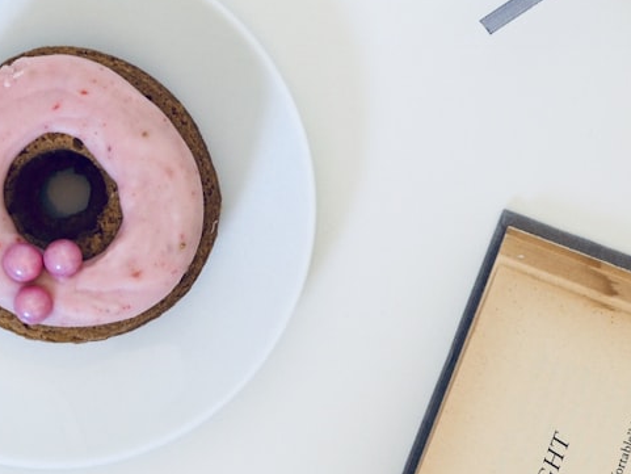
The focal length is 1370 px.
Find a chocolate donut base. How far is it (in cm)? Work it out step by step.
Pixel: (205, 235)
Edge pixels: (13, 330), (181, 104)
Size in pixels = sqrt((181 - 13)**2 + (330 - 104)**2) = 282 px
Actual size ~ 7.8 cm
Distance from the camera = focal length * actual size / size in pixels = 1370 * 7.8 / 282 = 37.9 cm
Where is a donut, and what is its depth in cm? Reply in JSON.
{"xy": [68, 196], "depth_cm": 39.0}
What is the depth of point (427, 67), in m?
0.40
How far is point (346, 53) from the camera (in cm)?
39.5
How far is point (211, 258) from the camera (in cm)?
39.0
